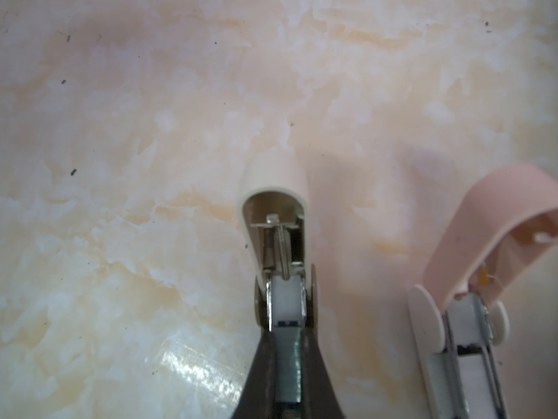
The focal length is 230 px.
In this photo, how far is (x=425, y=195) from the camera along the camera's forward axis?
12.8 cm

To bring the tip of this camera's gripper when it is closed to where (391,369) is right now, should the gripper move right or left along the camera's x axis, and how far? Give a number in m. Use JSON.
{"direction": "right", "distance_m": 0.052}

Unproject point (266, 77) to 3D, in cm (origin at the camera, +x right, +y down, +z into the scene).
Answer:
(-0.8, -8.4, 15.9)

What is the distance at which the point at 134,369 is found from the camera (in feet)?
0.401

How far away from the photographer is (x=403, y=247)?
122 millimetres

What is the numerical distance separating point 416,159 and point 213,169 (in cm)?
12.1

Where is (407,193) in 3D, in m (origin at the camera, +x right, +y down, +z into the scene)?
(0.072, -0.008, 0.129)

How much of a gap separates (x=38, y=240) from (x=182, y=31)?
0.163m

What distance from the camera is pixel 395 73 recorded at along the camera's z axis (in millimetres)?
149

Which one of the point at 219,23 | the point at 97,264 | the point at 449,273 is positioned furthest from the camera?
the point at 219,23

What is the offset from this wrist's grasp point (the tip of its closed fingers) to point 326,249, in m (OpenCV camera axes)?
(0.024, -0.030, 0.032)

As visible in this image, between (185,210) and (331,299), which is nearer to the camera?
(331,299)

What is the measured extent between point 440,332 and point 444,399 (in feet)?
0.105

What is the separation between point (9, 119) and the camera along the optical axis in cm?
17.3

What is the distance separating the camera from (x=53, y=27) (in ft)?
0.634

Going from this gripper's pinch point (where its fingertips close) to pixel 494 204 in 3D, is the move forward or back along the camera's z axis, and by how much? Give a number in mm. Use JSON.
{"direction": "back", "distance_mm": 33}

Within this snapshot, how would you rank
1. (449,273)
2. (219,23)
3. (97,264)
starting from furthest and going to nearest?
(219,23) > (97,264) > (449,273)

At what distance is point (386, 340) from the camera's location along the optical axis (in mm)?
113

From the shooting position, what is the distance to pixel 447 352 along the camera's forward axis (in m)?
0.094

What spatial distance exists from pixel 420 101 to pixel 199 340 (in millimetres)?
181

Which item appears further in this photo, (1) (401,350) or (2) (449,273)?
(1) (401,350)

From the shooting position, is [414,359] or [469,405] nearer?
[469,405]

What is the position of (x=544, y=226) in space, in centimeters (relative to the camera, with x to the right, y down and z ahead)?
(7.5, 0.4, 6.3)

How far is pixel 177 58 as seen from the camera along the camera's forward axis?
172 millimetres

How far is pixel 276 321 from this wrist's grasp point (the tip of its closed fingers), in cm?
0.8

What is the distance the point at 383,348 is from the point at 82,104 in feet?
0.784

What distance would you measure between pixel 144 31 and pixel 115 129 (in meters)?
0.080
